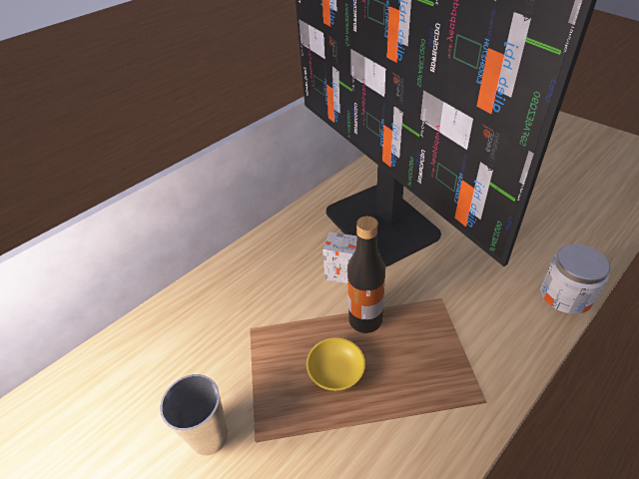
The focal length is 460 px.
Input: I'm checking: point (223, 369) further than 100 cm from the camera? Write 1 for yes and 0 for no.
Output: 0
Input: Let me know whether point (499, 126) is farther from the camera than 30 cm. Write 1 for yes and 0 for no.
Output: 1
Input: Quick sanity check: the monitor at (441, 107) more than 34 cm out from the camera? Write 1 for yes and 0 for no.
Output: 1
Input: Report the depth value at the box at (337, 255). (Unit: centimetres) Use a full sentence.
Output: The range from the camera to the box at (337, 255) is 82.9 cm.
Input: Depth estimate for point (250, 105), please. (Unit: centimetres) Use a full sentence.
Output: From the lens, point (250, 105) is about 279.3 cm away.
